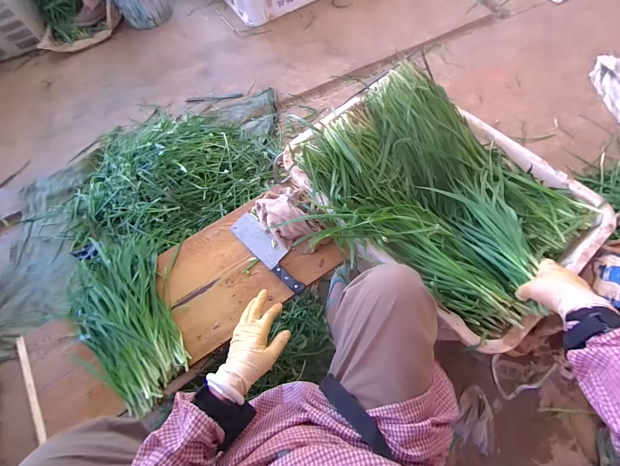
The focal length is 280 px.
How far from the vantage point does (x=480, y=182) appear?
2.124 feet

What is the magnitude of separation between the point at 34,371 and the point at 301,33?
1.698 meters

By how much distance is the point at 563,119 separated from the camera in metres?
1.134

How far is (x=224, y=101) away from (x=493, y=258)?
1226 mm

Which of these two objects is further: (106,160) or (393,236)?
(106,160)

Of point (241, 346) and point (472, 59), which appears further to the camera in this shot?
point (472, 59)

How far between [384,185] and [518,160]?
0.357m

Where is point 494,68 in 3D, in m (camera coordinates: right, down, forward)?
(0.846, -0.755, 1.270)

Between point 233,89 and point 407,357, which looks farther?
point 233,89

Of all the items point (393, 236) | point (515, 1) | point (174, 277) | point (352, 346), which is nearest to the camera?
point (352, 346)

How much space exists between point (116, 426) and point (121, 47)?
1693 millimetres

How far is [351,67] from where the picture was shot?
4.310 ft

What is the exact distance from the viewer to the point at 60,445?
1.440 ft

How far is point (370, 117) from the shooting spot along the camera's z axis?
0.709 meters

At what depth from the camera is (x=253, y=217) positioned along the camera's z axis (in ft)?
2.500

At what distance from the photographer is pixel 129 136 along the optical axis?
114.9 cm

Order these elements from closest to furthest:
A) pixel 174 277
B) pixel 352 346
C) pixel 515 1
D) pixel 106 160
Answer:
pixel 352 346
pixel 174 277
pixel 106 160
pixel 515 1

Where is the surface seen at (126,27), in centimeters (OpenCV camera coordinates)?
(-97.4, -109.2, 147.2)

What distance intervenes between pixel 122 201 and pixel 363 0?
1609 mm

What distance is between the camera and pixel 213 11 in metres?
1.524

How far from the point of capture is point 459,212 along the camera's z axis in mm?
661

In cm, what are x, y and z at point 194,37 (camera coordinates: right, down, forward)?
(-60.2, -102.0, 144.5)

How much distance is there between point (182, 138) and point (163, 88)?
406 mm
